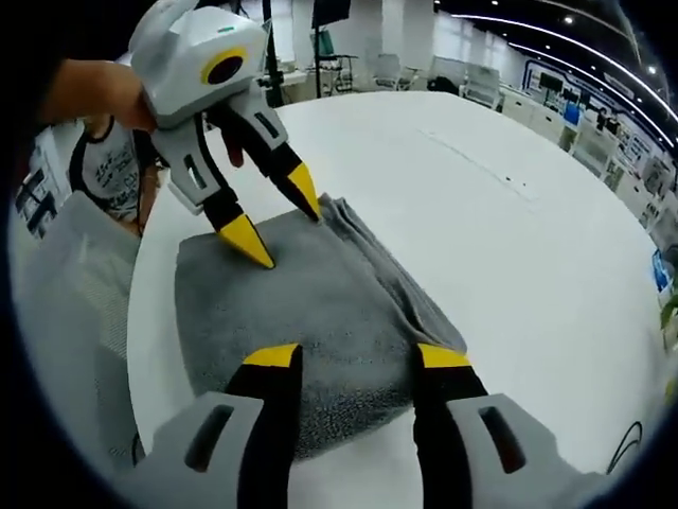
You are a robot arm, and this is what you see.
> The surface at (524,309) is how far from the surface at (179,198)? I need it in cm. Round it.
30 cm
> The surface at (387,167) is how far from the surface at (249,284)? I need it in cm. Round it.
25 cm
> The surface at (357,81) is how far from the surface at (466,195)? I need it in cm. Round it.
320 cm
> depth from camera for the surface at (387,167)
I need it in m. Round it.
0.31 m
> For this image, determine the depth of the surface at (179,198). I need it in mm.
119 mm
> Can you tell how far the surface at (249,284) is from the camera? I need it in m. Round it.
0.15 m
